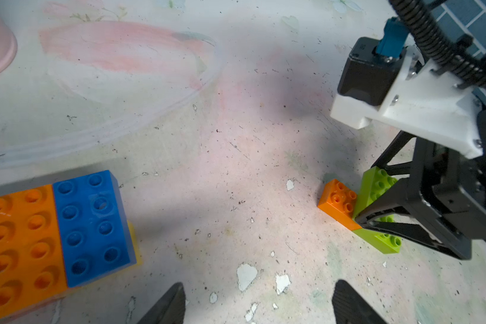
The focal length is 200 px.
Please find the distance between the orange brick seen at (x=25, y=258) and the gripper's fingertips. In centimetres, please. 13.5
